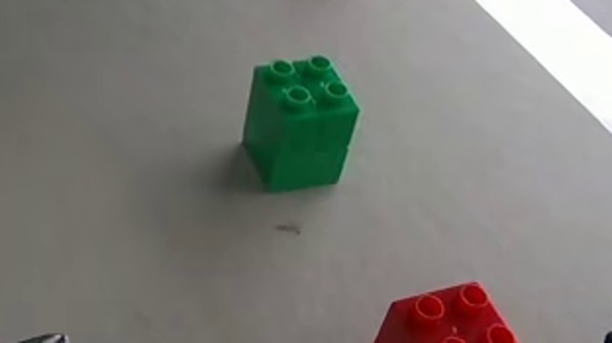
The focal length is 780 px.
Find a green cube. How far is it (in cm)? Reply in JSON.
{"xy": [301, 108], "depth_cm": 26.2}
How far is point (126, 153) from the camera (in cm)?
28.4
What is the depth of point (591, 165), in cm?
32.6
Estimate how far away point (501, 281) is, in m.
0.273
